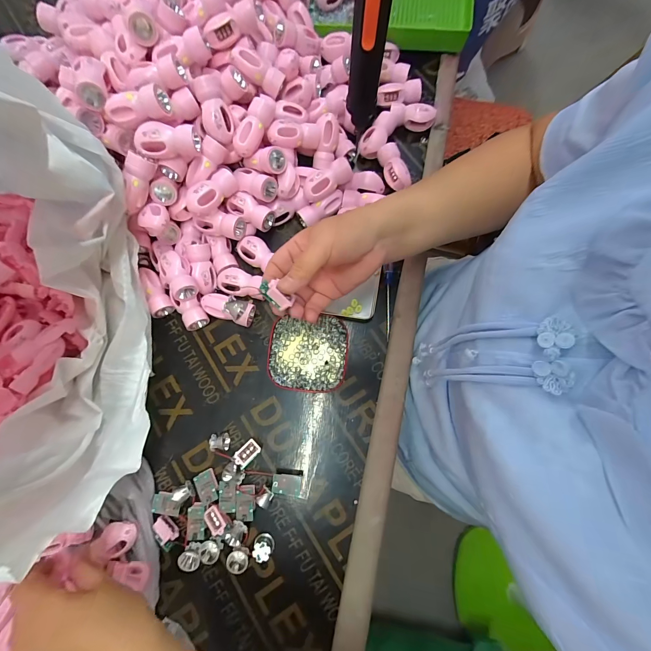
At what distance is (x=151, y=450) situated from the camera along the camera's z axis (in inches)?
15.02

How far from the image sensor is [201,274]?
1.280 ft

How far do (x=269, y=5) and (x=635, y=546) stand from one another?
66.6 cm

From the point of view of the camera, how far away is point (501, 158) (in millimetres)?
330

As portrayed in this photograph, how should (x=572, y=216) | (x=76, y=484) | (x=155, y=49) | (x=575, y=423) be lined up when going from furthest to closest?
(x=155, y=49), (x=76, y=484), (x=572, y=216), (x=575, y=423)

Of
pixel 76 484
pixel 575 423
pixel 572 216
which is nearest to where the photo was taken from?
pixel 575 423

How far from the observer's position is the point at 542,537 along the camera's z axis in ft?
0.609

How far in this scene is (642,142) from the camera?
18.5 centimetres

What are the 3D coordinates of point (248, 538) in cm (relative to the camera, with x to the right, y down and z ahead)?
(-8.9, 24.4, 35.9)

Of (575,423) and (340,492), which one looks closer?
(575,423)

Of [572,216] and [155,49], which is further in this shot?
[155,49]

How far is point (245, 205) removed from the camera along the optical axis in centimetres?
39.3

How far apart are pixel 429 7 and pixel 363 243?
2.058 feet

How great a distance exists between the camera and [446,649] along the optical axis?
0.837 m

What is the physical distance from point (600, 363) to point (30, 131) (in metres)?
0.442

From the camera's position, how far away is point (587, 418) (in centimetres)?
19.0

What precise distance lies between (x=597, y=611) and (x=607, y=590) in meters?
0.012

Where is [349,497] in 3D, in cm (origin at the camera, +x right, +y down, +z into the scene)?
(2.7, 20.3, 37.4)

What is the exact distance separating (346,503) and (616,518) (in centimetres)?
26.5

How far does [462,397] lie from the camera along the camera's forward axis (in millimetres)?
254

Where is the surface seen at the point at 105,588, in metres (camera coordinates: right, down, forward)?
(-0.191, 0.228, 0.270)

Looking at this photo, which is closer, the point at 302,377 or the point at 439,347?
the point at 439,347

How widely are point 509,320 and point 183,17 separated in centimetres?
48.5
